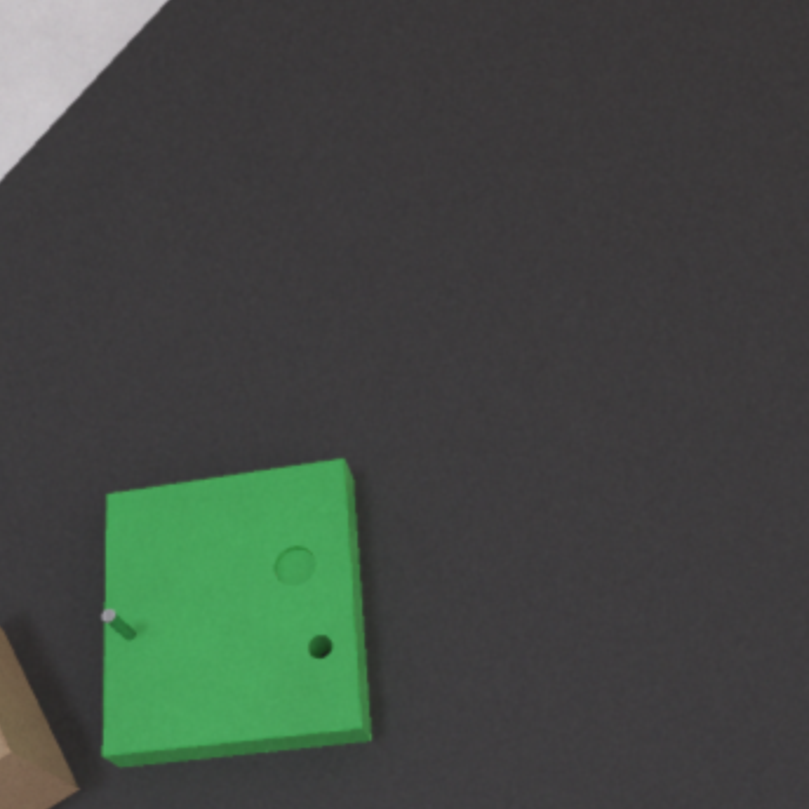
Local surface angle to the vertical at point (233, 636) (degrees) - 90 degrees
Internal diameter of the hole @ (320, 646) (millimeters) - 8 mm
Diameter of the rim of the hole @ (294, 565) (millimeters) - 14 mm
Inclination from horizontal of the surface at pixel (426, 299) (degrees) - 0 degrees
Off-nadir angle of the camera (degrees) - 30 degrees
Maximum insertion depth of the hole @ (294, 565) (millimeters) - 3 mm
